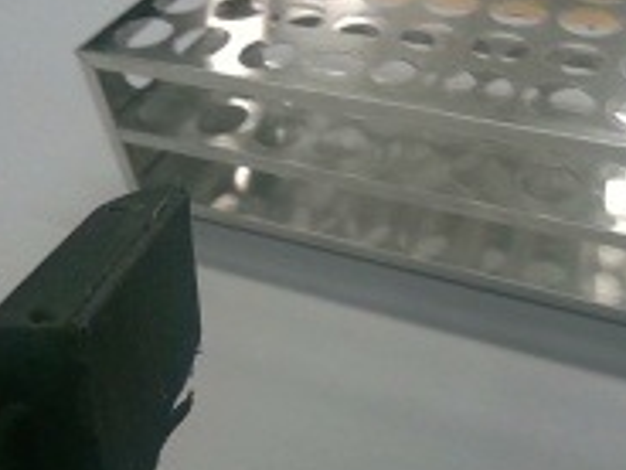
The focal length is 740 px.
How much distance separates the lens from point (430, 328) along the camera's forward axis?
0.241m

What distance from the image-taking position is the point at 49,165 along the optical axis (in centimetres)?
33.3

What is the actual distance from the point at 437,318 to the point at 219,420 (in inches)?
3.03

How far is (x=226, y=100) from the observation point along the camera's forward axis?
0.818 ft

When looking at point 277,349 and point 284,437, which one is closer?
point 284,437

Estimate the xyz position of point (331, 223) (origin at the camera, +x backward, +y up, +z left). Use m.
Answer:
(-0.265, 0.004, -0.007)

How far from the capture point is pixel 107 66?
253mm

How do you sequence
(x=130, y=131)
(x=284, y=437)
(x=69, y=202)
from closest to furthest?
(x=284, y=437), (x=130, y=131), (x=69, y=202)

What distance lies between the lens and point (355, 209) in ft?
0.874

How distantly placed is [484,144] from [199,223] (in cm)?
12.4

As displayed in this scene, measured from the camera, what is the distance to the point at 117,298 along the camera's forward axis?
0.261 ft

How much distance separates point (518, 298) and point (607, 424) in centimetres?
5.1

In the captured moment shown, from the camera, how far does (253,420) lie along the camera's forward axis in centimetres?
22.3

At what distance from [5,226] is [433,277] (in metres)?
0.172

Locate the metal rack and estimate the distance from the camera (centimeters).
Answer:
(498, 86), 21.0 centimeters

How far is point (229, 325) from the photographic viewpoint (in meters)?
0.252

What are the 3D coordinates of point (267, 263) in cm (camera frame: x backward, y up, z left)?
(-27.2, -1.1, 1.6)

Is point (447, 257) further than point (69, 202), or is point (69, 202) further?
point (69, 202)
